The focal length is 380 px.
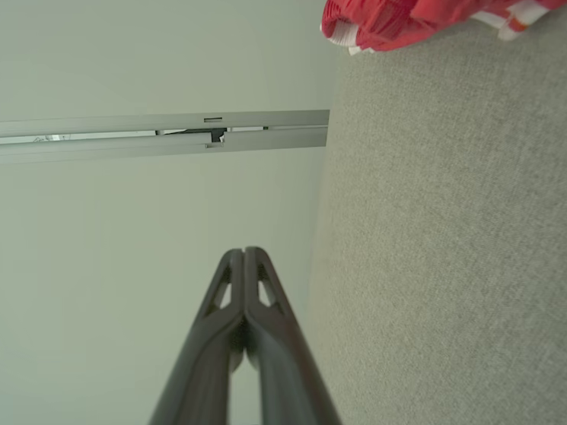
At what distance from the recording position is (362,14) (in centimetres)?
15.9

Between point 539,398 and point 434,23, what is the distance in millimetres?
157

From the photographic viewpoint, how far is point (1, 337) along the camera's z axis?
0.746 m

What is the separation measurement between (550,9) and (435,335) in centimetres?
16.5

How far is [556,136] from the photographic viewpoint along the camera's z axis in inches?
6.09

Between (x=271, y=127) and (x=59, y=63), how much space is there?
1.148ft

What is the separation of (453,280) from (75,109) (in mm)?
597

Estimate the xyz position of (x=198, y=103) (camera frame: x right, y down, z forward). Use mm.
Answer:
(-140, -178, 609)

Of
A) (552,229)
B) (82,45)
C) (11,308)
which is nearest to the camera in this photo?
(552,229)

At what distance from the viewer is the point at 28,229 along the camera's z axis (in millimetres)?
647

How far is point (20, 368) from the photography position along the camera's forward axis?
0.795 meters

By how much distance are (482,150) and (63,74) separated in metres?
0.589

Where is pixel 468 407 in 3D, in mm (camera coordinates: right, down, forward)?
(95, 101, 202)

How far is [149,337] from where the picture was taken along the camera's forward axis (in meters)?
0.834

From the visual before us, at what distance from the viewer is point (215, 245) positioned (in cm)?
75.1

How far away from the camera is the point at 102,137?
60.6 centimetres

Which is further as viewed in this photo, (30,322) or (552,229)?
(30,322)

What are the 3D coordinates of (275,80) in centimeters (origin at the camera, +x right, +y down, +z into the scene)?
(-1.4, -21.1, 61.4)

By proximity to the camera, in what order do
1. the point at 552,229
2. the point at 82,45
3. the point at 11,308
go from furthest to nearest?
the point at 11,308, the point at 82,45, the point at 552,229

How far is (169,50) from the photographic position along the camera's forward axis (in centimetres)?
55.9

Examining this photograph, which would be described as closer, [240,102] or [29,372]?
[240,102]

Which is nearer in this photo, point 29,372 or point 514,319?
point 514,319

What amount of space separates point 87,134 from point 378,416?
584 mm
